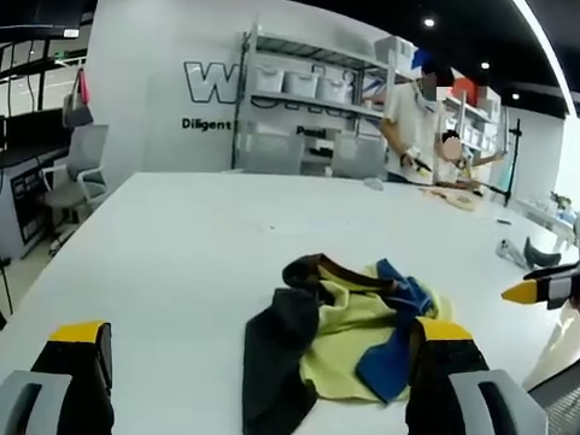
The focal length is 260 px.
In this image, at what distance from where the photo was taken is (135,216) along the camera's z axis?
56.9 centimetres

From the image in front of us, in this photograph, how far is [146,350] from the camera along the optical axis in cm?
23.5

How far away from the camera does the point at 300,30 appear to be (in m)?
2.411

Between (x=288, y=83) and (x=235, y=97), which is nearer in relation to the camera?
(x=288, y=83)

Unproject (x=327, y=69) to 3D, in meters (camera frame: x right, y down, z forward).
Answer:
(0.498, -1.777, 2.707)

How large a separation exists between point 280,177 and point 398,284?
870 mm

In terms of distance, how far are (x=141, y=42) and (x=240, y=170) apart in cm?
177.4

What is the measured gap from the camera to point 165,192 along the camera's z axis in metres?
0.775

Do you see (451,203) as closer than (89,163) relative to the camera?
Yes

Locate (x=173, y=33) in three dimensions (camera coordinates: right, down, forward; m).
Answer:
(-1.155, -1.930, 1.943)

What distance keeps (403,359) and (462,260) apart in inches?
17.19

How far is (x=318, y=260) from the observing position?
0.368 metres

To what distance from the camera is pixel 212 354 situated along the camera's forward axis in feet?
0.841

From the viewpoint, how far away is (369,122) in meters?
3.044

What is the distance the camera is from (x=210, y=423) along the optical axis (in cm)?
17.3

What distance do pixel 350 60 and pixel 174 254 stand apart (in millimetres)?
2781

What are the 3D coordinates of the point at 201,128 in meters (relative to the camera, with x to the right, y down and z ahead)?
(-0.917, -0.948, 2.478)

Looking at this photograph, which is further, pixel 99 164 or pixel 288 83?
pixel 288 83

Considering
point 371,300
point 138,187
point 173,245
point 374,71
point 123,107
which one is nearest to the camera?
point 371,300

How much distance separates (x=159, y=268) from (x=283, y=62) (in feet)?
9.209

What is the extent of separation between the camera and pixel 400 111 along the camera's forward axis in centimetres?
145.1

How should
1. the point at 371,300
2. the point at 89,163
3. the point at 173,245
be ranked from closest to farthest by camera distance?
the point at 371,300, the point at 173,245, the point at 89,163

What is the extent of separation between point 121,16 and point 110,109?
3.505 feet
